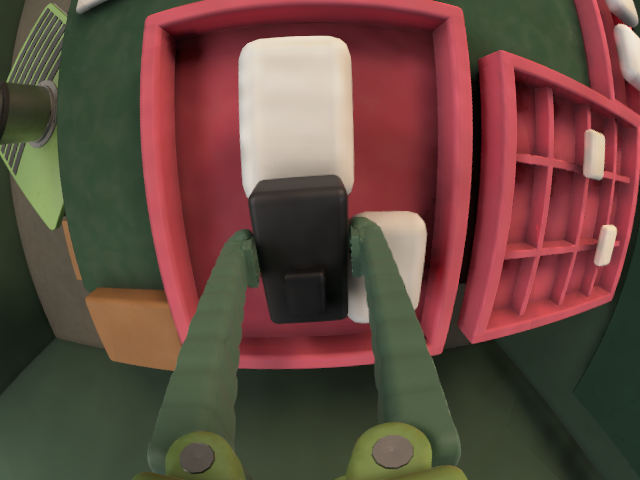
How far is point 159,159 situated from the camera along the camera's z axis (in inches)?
10.80

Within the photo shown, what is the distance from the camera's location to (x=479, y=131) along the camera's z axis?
1.092 feet

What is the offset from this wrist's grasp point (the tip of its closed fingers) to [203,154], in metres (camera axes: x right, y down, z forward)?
(-0.134, -0.115, 0.085)

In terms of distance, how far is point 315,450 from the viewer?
0.841 m

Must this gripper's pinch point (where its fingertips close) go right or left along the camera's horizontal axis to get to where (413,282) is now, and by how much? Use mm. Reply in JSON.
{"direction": "right", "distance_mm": 114}

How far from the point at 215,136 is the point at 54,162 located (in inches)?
24.69

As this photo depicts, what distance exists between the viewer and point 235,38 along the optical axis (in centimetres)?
27.3

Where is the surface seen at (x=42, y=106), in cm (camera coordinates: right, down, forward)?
(-71.0, -34.1, 38.4)

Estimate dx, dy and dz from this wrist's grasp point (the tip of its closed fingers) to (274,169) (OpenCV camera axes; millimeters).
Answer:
(-27, -69, 5)

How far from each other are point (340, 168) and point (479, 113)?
0.257 m

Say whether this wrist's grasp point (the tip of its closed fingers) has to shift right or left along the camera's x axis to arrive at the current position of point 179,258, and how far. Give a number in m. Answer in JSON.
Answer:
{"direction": "left", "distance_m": 0.169}

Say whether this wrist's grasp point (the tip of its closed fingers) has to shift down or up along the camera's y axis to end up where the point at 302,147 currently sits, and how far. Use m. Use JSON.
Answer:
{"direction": "up", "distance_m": 0.088}

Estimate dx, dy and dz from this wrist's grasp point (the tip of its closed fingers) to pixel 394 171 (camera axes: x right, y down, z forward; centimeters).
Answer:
(10.9, -9.4, 10.3)

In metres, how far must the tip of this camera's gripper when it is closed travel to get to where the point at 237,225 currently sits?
0.151

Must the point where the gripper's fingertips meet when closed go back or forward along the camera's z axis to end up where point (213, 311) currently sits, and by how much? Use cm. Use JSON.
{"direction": "back", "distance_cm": 11.4}

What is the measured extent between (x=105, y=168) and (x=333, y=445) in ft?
3.676

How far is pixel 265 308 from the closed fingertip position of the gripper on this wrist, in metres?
0.193

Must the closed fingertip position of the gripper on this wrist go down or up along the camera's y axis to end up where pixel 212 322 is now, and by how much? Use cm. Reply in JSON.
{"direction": "down", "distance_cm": 2.9}

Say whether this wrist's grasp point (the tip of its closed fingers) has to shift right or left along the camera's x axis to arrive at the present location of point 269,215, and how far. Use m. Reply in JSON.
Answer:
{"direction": "left", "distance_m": 0.023}

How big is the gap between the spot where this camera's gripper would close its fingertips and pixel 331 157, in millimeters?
83
